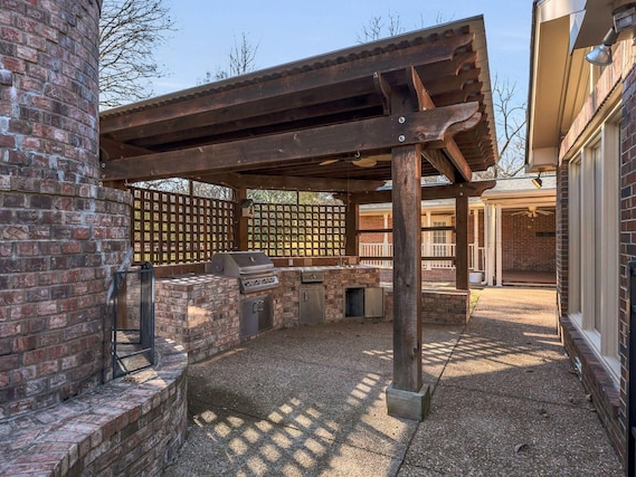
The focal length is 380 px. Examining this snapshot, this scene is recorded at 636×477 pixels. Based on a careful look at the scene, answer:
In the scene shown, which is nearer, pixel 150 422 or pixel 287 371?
pixel 150 422

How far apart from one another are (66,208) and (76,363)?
0.96 m

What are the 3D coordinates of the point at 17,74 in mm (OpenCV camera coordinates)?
(-1699, -929, 2139)

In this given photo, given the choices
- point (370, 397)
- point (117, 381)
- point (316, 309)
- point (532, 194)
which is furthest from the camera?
point (532, 194)

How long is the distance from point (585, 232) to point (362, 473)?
11.8 ft

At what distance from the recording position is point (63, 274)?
2.27m

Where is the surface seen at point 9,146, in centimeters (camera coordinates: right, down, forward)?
(-172, -51, 212)

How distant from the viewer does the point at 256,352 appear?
5130 mm

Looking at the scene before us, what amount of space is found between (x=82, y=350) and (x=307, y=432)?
1.74 metres

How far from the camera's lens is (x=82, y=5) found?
2538 mm

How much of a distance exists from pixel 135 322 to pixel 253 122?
3.37 m

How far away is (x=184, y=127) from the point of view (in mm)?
4518

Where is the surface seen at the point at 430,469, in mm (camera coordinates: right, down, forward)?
(744, 1525, 2491)

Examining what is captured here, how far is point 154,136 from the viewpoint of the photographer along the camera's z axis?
17.1 ft

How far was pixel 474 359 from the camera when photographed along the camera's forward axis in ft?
15.8

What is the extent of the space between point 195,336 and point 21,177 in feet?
10.3

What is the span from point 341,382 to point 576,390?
2345mm

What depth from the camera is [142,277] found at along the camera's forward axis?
300cm

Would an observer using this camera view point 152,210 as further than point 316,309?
No

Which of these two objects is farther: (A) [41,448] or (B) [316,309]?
(B) [316,309]

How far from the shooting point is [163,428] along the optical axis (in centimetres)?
251

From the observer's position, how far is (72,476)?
1.76 m

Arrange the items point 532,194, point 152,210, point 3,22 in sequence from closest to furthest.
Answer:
1. point 3,22
2. point 152,210
3. point 532,194
